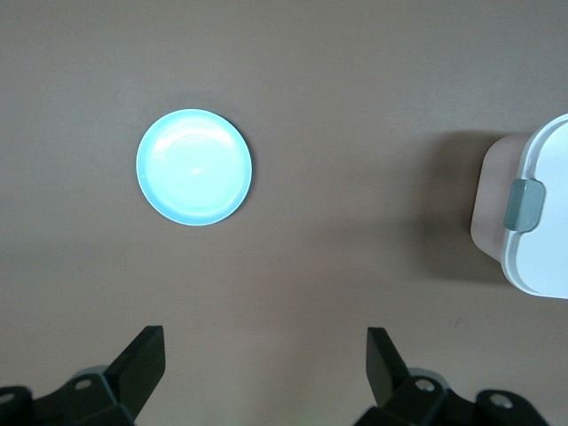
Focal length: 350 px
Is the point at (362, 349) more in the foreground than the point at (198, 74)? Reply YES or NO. NO
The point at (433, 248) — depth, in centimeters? Approx. 59.3 cm
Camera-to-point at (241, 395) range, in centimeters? Approx. 65.1 cm
